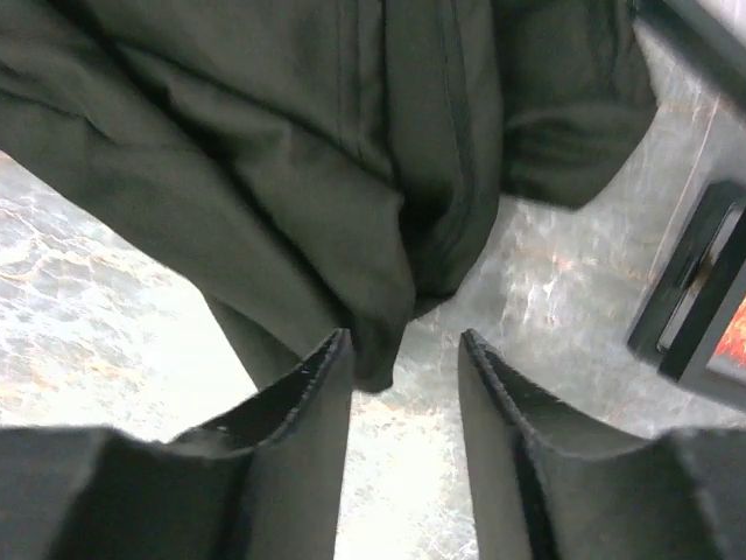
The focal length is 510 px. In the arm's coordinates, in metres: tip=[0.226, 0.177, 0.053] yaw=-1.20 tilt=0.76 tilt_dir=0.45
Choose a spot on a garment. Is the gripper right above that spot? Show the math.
Garment: at (294, 139)
Going straight down, the gripper lands at: (411, 321)
Offset right in the picture ~ -0.038 m
Offset up in the picture ~ 0.061 m
Picture right, in the arm's axes = (cos(yaw), sin(yaw)) = (cos(-1.20), sin(-1.20)) = (0.362, -0.932)
Picture up, in the arm's axes = (-sin(yaw), cos(yaw)) = (0.932, 0.362)
Move = offset right * picture right + offset up * picture up = -0.038 * (0.362, -0.932) + 0.061 * (0.932, 0.362) = (0.043, 0.057) m
Target = tip + move = (0.226, 0.177) + (0.043, 0.057) = (0.269, 0.234) m
Distance to move = sqrt(0.043**2 + 0.057**2) = 0.071 m
Lined up (within 0.02 m)? 0.071 >= 0.02, so no
